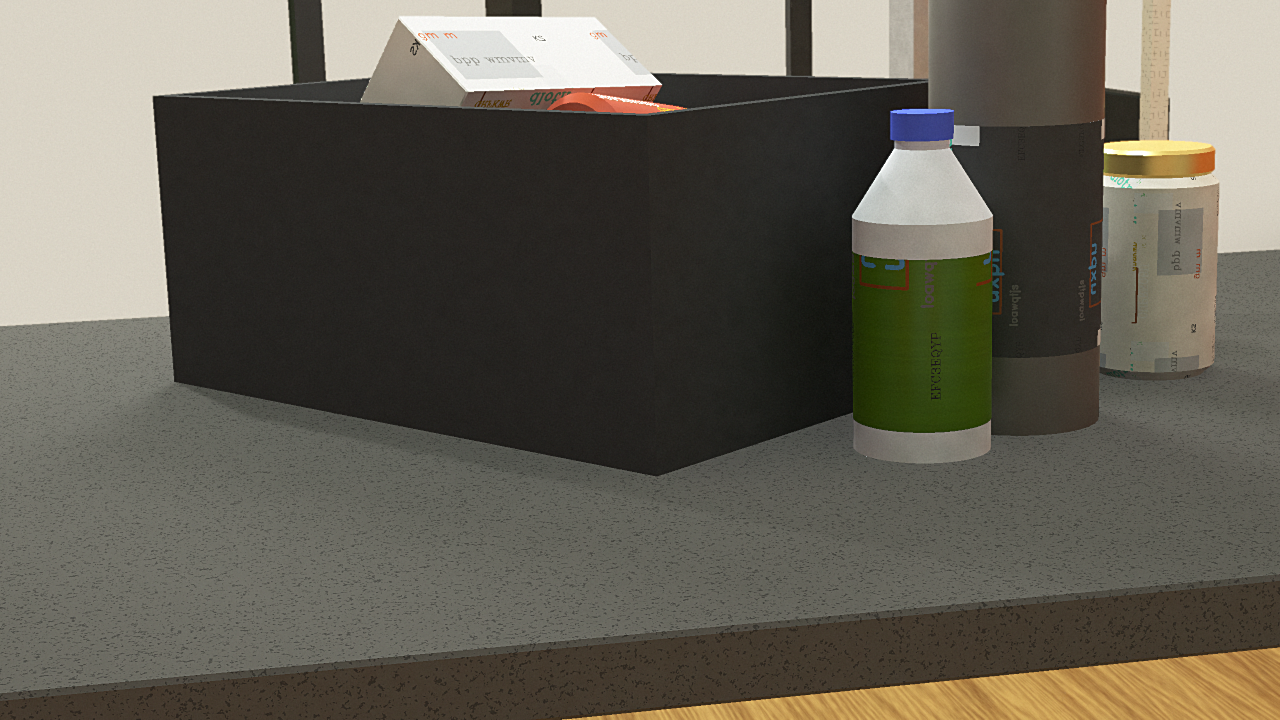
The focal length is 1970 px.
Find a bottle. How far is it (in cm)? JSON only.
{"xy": [922, 302], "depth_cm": 92.5}
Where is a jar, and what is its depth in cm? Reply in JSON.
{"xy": [1158, 259], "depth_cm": 108.6}
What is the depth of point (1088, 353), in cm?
99.5
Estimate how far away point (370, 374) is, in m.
1.06
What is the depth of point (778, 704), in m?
2.62
